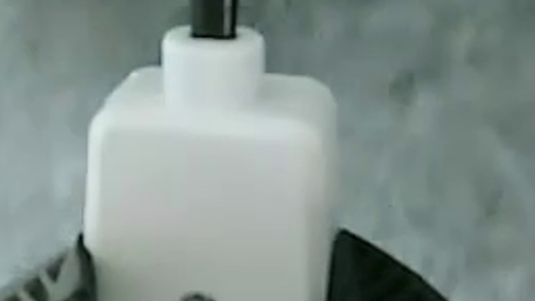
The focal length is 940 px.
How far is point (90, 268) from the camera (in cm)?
12.3
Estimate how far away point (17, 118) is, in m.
0.20
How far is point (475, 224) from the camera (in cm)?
18.0
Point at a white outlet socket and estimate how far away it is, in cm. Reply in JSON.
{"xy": [212, 274], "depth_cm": 12.0}
